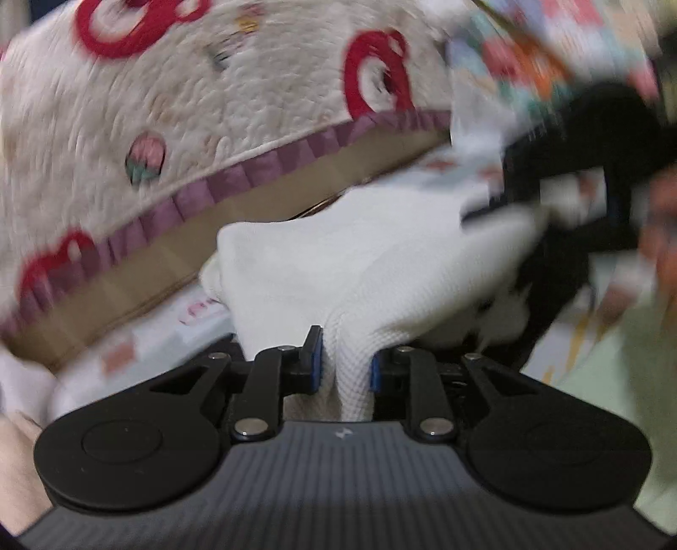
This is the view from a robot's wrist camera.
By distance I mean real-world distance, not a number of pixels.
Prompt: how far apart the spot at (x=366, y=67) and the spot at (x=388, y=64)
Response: Straight line: 7 cm.

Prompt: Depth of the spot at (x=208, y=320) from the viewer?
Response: Close to 34 cm.

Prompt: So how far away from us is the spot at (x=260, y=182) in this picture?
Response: 48 cm or so.

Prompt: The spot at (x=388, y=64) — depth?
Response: The spot at (x=388, y=64) sits about 50 cm away.

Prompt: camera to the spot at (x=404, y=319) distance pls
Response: Approximately 13 cm.

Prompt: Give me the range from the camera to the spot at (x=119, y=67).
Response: I'd say 31 cm.

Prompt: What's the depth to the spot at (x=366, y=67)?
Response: Around 47 cm.

